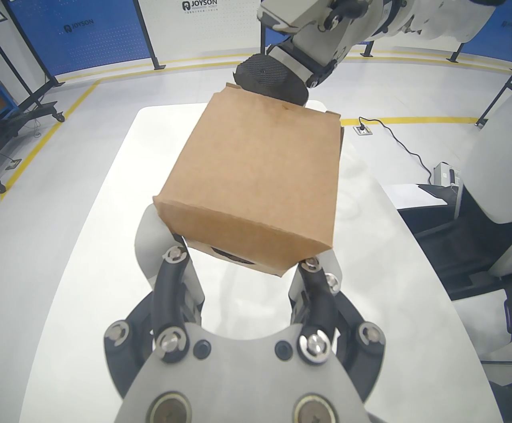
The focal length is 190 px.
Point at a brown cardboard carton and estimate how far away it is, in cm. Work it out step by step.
Pixel: (257, 176)
Endpoints: (185, 145), (335, 206)
Size in pixels = sqrt((335 - 185)^2 + (206 - 145)^2) = 162 px
Real size ≈ 7.7 cm
Distance = focal length * real size / size in pixels = 190 * 7.7 / 162 = 9.0 cm
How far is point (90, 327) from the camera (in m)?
0.249
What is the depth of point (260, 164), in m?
0.092
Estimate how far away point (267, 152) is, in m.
0.096
